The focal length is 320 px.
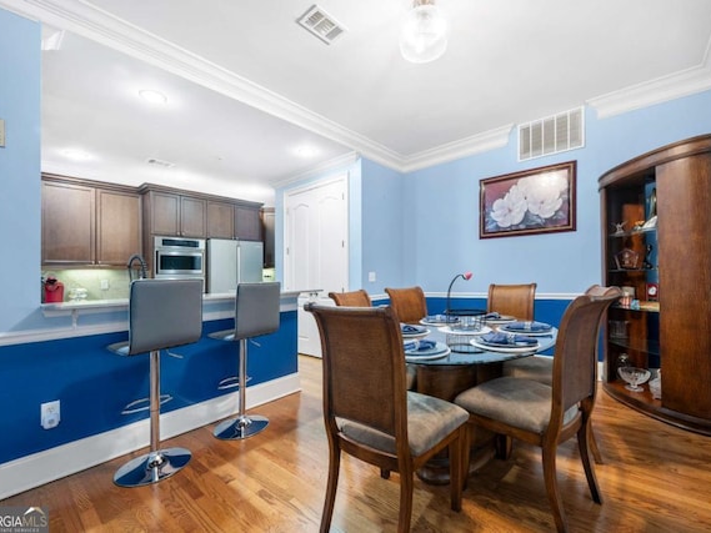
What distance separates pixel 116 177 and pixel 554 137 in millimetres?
5658

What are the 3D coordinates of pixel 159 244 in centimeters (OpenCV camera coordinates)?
(-265, -31, 449)

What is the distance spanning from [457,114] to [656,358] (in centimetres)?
287

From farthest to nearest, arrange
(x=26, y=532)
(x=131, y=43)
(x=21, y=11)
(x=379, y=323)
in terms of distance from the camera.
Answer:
(x=131, y=43) → (x=21, y=11) → (x=26, y=532) → (x=379, y=323)

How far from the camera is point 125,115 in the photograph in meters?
2.98

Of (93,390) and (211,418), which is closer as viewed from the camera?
(93,390)

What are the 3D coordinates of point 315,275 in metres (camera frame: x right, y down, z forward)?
(-0.53, 0.12, 4.39)

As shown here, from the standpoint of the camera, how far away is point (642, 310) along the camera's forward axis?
8.26ft

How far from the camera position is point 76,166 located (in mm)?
4372

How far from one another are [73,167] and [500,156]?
5.40 metres

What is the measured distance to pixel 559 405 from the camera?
1.25 metres

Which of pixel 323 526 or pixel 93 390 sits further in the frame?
pixel 93 390

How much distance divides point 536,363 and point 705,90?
2.67 meters

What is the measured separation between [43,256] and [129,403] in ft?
9.85

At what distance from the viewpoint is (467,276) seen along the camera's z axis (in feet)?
6.95

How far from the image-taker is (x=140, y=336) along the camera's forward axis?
1.73 metres

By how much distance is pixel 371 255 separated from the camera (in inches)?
156

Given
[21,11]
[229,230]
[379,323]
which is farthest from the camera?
[229,230]

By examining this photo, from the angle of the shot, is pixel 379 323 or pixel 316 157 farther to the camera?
pixel 316 157

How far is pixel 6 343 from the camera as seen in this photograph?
1.70 m

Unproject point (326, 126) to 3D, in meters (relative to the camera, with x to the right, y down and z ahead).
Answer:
(-0.29, -1.46, 3.38)

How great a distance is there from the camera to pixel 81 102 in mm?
2756

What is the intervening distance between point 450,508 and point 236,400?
1.85m
